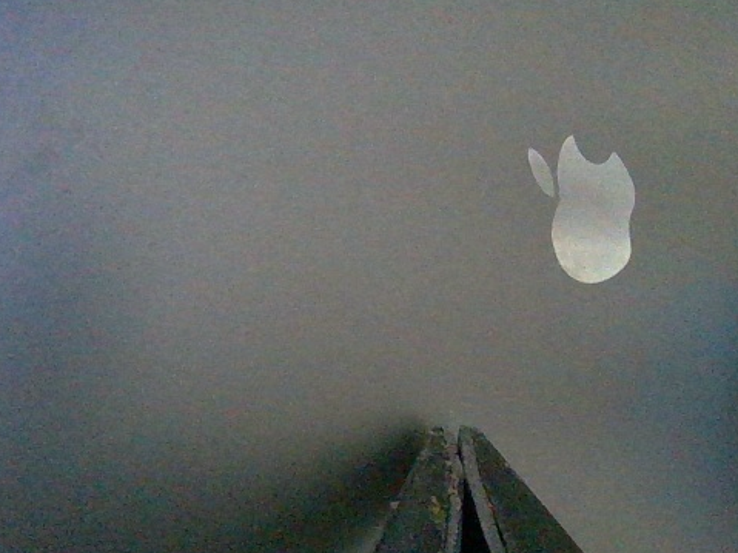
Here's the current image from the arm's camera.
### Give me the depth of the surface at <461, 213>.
111mm

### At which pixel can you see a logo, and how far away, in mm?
<592, 210>, 135mm

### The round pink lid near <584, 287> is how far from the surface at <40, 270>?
Not in frame

